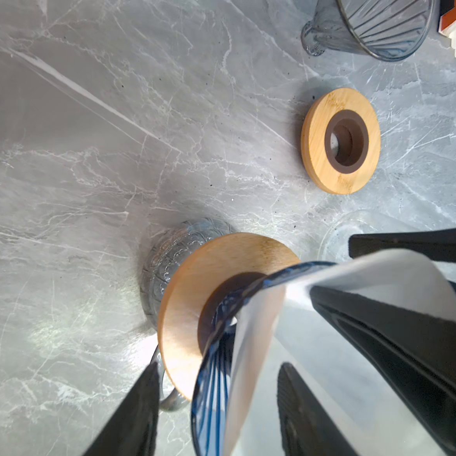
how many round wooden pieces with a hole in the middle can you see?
two of them
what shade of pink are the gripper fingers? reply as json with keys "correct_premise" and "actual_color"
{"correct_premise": false, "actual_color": "black"}
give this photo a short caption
wooden rings and glassware on grey marble
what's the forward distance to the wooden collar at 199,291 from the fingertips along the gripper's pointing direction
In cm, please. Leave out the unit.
5.1
